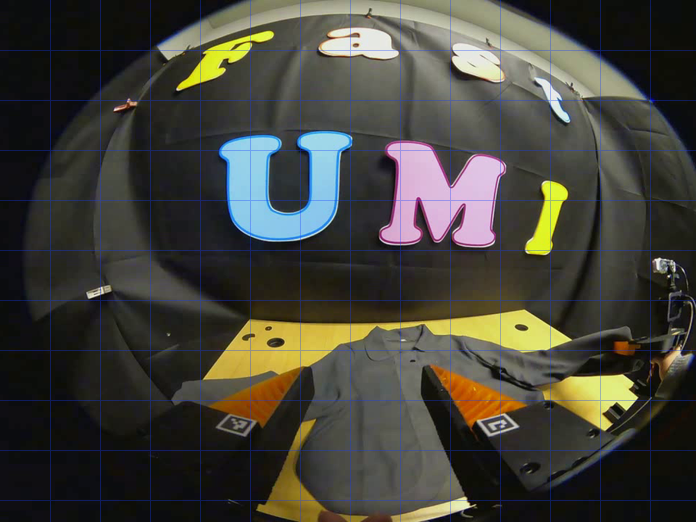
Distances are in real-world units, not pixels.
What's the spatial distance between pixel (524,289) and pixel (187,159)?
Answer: About 124.5 cm
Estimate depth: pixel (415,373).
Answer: About 50.6 cm
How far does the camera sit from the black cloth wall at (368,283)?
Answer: About 67.3 cm
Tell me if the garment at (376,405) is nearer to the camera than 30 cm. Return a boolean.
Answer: False
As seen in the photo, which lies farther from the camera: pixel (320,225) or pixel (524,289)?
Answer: Pixel (524,289)
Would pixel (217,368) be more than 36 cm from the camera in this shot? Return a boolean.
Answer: True
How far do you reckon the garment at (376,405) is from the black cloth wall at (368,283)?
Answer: About 38.5 cm
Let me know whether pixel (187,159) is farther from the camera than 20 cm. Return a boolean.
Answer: True
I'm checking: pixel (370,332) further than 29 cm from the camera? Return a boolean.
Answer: True
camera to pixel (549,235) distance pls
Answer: About 59.6 cm
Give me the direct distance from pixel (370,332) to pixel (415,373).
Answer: About 23.0 cm
